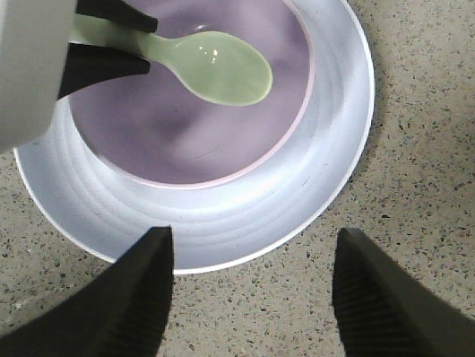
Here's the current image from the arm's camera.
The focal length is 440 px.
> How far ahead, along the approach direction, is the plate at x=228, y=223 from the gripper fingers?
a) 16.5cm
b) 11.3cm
b)
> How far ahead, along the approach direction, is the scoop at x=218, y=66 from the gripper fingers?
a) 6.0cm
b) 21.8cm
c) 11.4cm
c)
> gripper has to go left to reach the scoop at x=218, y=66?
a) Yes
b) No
a)
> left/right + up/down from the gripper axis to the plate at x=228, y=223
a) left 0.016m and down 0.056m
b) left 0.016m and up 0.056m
a)
